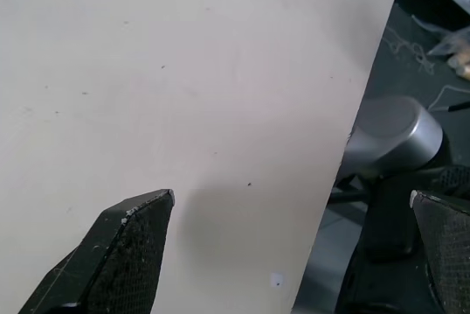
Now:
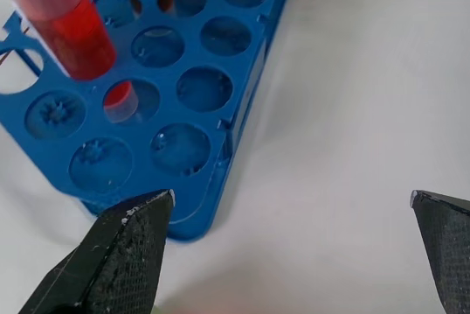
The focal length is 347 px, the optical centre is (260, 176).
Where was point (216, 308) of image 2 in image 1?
out of view
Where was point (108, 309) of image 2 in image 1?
on the gripper
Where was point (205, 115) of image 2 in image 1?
out of view
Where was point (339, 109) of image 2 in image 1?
out of view
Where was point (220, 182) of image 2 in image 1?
out of view
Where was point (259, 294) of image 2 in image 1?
out of view
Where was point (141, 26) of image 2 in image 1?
out of view
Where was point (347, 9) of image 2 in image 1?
out of view
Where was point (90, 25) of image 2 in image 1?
out of view
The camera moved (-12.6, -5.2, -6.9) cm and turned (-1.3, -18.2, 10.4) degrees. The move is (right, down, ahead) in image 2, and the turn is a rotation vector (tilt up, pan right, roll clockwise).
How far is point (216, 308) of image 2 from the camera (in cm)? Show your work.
Match in image 1: out of view, so can't triangulate
Depth by eye ≈ 17.7 cm
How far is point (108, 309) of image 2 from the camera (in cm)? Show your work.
Match in image 1: it moves with the camera, so can't triangulate
Depth by eye ≈ 6.2 cm
